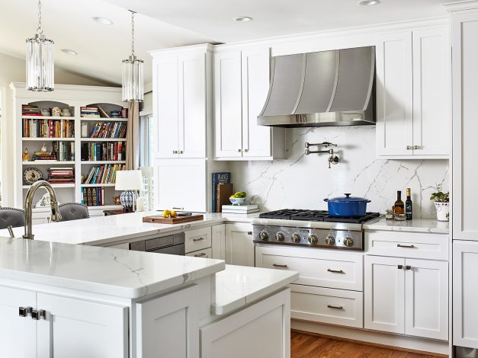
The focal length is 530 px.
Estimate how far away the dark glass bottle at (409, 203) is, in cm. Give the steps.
Endpoints: (408, 187), (409, 220)
Real size: about 26.3 cm
Size in the image = sqrt((409 - 408)^2 + (220 - 187)^2) = 33 px
Distance = focal length * real size / size in the image = 530 * 26.3 / 33 = 422.4 cm
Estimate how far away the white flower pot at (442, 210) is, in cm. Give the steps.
Endpoints: (441, 201), (441, 221)
Real size: about 15.2 cm
Size in the image = 221 - 201 = 20 px
Distance = focal length * real size / size in the image = 530 * 15.2 / 20 = 402.8 cm
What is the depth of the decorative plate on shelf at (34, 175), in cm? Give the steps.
Endpoints: (22, 176), (43, 176)
Real size: about 29.7 cm
Size in the image = 43 - 22 = 21 px
Distance = focal length * real size / size in the image = 530 * 29.7 / 21 = 749.6 cm
